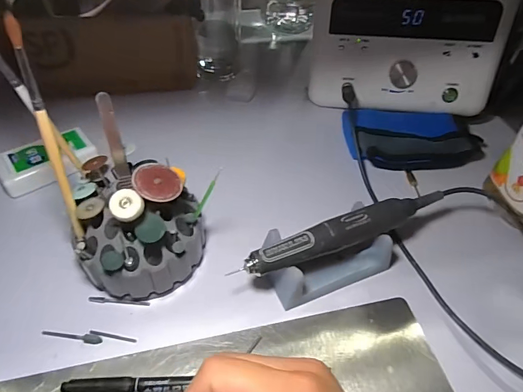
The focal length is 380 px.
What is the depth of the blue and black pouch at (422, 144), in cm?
45.4
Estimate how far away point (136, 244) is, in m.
0.262
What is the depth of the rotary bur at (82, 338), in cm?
28.7
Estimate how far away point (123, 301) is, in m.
0.310
